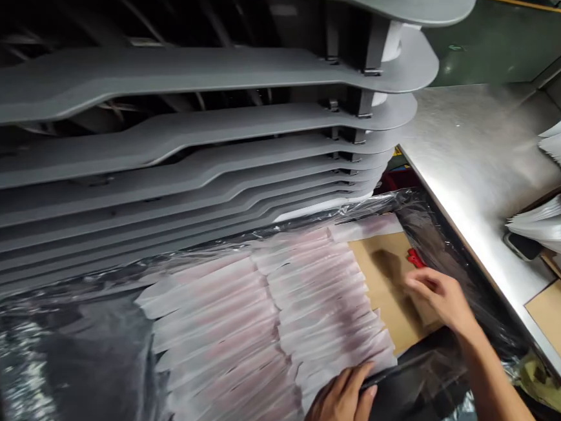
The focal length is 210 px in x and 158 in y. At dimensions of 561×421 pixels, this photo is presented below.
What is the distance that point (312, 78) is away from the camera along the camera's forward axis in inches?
5.17

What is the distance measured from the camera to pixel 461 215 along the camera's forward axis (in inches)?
10.87

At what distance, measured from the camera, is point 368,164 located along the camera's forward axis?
0.819 ft

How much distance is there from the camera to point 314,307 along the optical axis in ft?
1.720

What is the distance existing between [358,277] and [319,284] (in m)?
0.092

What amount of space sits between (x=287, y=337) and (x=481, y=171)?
609mm

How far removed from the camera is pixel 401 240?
55.1 cm

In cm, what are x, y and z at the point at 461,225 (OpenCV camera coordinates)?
(27.4, 3.9, 27.3)

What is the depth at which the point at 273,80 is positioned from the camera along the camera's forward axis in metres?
0.141

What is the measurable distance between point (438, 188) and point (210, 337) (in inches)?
23.36

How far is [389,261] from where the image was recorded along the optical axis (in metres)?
0.550

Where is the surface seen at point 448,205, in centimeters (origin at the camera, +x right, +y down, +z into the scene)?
(25.9, -0.8, 28.8)

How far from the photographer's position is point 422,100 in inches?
14.55

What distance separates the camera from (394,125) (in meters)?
0.159

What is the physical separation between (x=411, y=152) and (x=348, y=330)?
0.528m

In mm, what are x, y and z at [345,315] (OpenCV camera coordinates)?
(130, 322, 503)
